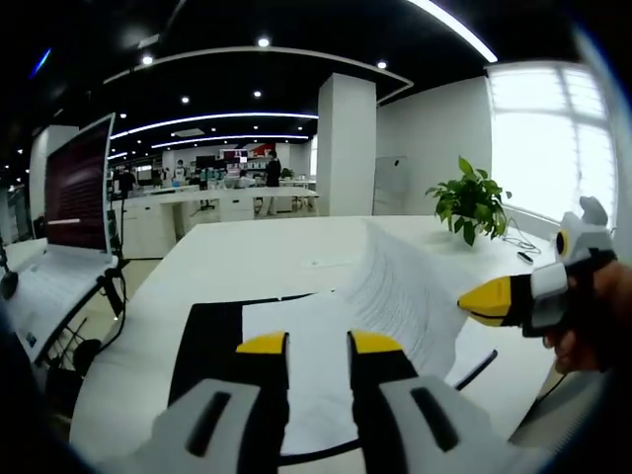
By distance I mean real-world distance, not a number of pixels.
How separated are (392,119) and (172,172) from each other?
6174mm

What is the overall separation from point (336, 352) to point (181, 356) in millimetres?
238

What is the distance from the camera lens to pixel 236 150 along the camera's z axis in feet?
14.822

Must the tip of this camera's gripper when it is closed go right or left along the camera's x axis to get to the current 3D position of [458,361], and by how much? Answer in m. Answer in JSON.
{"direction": "right", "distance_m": 0.203}

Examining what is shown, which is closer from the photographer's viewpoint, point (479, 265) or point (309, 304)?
point (309, 304)

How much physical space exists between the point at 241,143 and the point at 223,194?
4.307m

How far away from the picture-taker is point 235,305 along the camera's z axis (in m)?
0.373

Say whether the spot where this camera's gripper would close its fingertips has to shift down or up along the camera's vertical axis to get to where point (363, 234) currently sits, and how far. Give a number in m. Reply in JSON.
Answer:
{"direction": "up", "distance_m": 0.069}

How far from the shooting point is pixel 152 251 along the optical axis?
1979mm

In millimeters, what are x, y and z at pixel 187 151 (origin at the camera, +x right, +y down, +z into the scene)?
(-4061, -2638, 5106)

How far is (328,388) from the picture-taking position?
20.7 centimetres

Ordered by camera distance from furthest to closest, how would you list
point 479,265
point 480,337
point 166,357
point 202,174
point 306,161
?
point 306,161
point 202,174
point 479,265
point 480,337
point 166,357

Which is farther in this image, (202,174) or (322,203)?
(202,174)

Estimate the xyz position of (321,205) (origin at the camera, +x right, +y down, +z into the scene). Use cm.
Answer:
(4.4, -47.1, 314.3)

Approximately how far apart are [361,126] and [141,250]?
11.320 ft

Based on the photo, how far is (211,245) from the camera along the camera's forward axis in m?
0.687

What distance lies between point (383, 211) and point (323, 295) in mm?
3588

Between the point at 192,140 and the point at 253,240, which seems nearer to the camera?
the point at 253,240

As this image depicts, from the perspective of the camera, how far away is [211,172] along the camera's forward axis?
469.6cm

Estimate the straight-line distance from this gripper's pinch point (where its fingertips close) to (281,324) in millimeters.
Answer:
240

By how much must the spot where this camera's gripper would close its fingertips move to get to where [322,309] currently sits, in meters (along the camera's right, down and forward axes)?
(0.004, 0.076, 0.252)

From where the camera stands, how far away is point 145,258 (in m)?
2.006

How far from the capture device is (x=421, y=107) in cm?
261.2

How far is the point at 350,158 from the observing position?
280.6 centimetres

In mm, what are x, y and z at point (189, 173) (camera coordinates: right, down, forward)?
(-3777, -1856, 5025)

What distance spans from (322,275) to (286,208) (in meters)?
4.587

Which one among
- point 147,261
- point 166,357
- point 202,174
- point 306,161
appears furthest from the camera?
point 306,161
